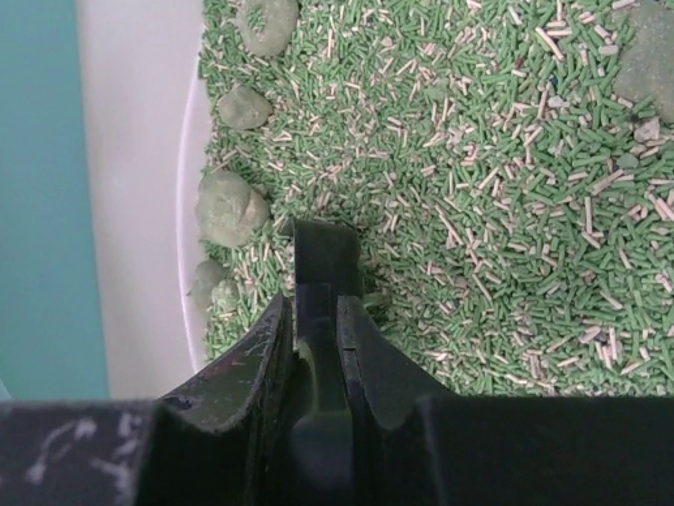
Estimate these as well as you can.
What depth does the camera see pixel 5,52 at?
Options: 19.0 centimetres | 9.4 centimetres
19.0 centimetres
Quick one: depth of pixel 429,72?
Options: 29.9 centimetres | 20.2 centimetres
20.2 centimetres
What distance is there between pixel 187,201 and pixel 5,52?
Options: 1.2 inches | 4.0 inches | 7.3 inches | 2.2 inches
4.0 inches
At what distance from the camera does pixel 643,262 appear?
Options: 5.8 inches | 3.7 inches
5.8 inches
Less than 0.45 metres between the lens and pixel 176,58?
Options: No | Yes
Yes
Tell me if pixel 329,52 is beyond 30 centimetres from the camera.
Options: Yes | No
No
